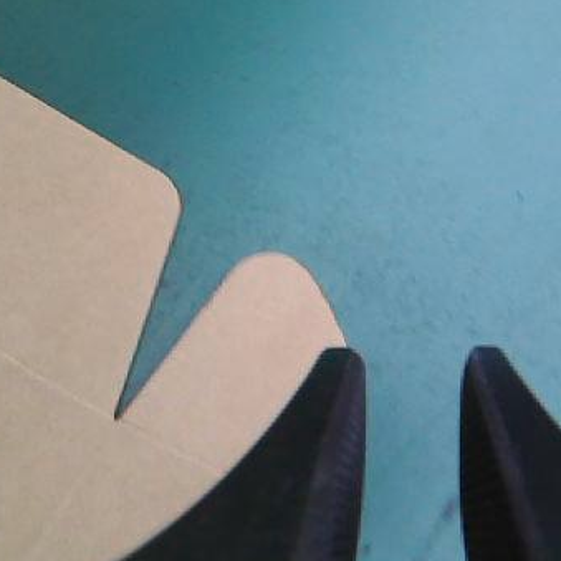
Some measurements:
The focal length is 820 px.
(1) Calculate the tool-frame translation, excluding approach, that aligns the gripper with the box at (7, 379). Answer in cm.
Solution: To center the box at (7, 379) on the tool axis, the gripper moves 16.4 centimetres to the left and 11.9 centimetres down.
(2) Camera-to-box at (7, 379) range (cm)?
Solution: From where the picture was taken, the box at (7, 379) is about 33.9 centimetres away.
